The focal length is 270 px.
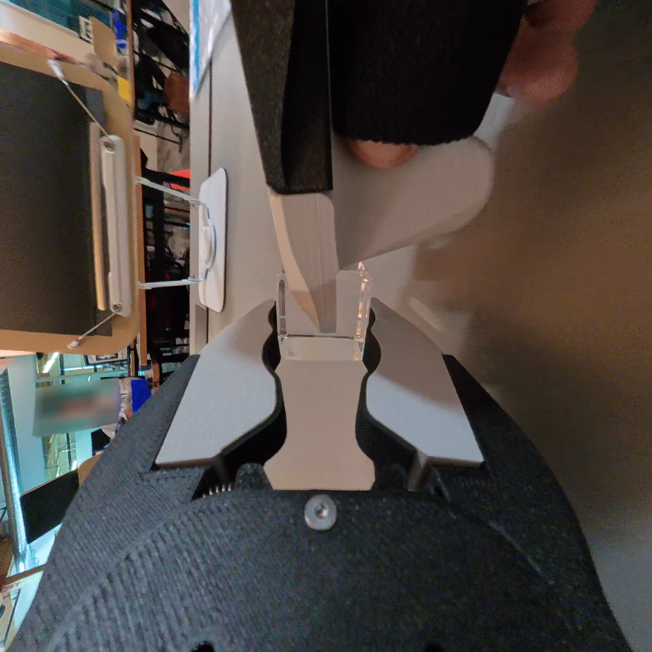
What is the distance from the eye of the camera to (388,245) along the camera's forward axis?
81 millimetres

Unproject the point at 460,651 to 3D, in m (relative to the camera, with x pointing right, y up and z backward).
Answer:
(0.018, -0.043, -0.036)

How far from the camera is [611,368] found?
96 mm

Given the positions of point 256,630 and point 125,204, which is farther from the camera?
point 125,204

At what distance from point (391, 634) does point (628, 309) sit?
11.9 centimetres

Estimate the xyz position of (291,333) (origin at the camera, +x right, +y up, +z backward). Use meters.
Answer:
(-0.014, -0.003, -0.112)

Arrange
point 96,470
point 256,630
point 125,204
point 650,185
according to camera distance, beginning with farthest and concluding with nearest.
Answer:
point 125,204 → point 650,185 → point 96,470 → point 256,630

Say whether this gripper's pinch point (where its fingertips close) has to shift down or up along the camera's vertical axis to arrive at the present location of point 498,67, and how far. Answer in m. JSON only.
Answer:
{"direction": "up", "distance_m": 0.039}

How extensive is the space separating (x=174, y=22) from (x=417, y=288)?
17.337 feet

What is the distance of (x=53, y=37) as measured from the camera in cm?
422.6

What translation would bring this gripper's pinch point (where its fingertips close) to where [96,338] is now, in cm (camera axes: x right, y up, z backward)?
(-30.7, -2.6, -22.3)

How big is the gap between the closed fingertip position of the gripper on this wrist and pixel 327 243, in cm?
7.1

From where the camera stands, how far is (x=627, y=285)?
9.3 centimetres

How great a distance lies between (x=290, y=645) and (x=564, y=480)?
123 millimetres

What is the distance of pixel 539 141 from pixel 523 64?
5.4 cm

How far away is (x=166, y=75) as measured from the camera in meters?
3.812

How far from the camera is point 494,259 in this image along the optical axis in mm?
125

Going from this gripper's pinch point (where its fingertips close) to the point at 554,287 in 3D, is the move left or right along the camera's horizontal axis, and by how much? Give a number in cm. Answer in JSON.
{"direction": "right", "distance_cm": 9.2}

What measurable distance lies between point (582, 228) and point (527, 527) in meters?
0.106

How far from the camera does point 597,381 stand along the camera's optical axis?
0.326 feet

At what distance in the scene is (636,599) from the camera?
3.66 inches

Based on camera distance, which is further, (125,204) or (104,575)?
(125,204)

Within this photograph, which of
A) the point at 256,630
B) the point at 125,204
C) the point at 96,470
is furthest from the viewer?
the point at 125,204

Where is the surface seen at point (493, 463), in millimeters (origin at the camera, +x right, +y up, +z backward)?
(38, -31, -62)

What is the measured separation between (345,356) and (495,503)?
0.070 m

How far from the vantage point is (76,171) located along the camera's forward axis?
316 millimetres
